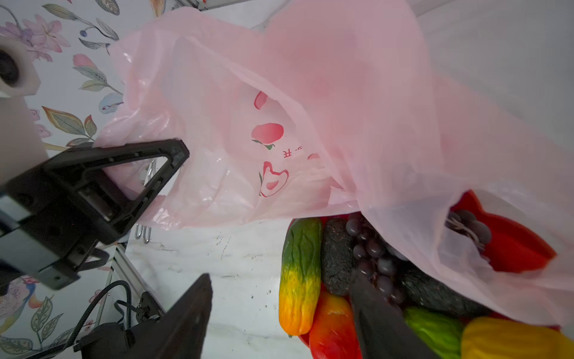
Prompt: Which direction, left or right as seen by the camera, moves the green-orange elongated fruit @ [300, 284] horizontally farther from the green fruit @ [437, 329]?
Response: Left.

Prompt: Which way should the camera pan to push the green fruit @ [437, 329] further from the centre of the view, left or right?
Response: Left.

